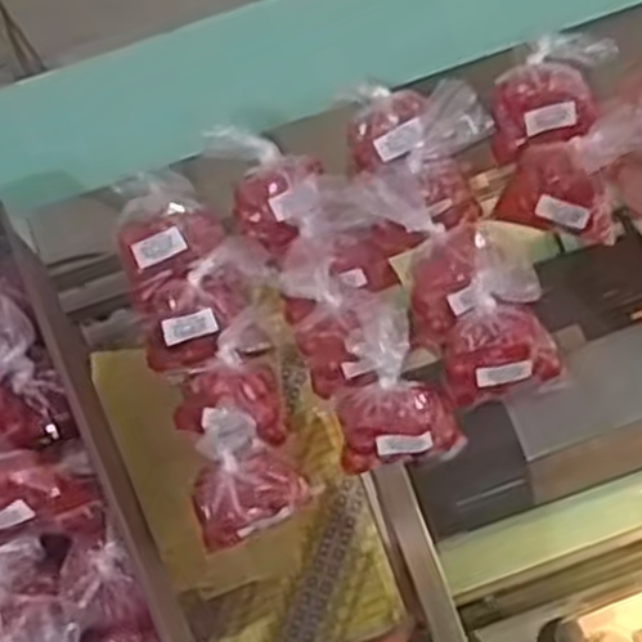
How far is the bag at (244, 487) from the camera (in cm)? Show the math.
Endpoints: (225, 406), (225, 550)
Actual span ≈ 8.4 cm
Apparent span = 550 − 406 = 144 px
Focal length ≈ 1010 px
Distance = focal length × actual span ÷ apparent span = 1010 × 8.4 ÷ 144 = 58.9 cm
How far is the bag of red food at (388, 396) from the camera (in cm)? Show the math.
Endpoints: (377, 295), (377, 467)
Actual span ≈ 10.2 cm
Apparent span = 467 − 295 = 172 px
Distance = focal length × actual span ÷ apparent span = 1010 × 10.2 ÷ 172 = 59.9 cm
